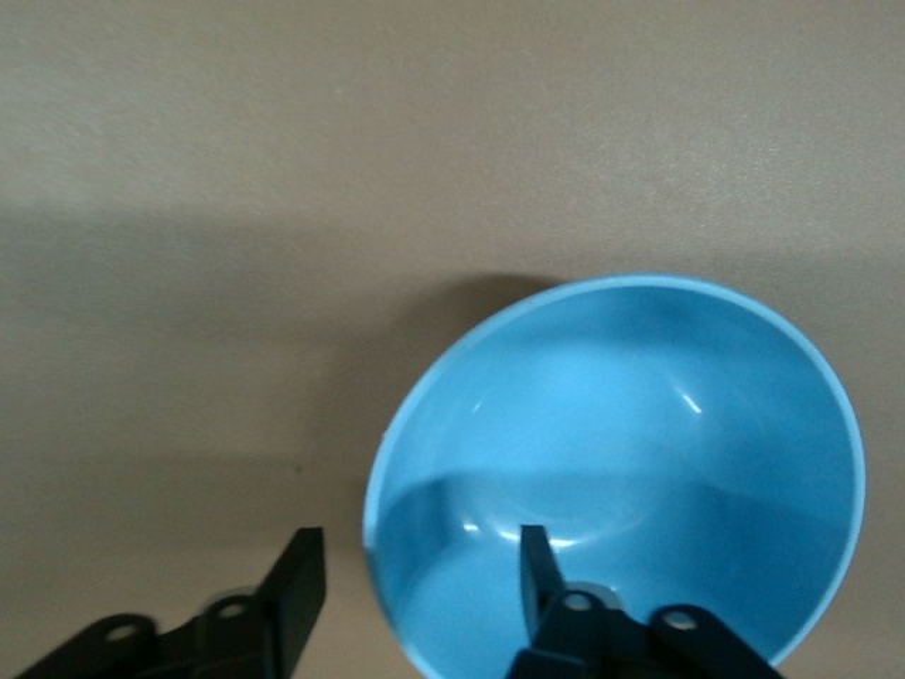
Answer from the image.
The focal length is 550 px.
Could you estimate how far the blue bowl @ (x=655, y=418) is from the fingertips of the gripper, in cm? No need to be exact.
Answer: Roughly 9 cm
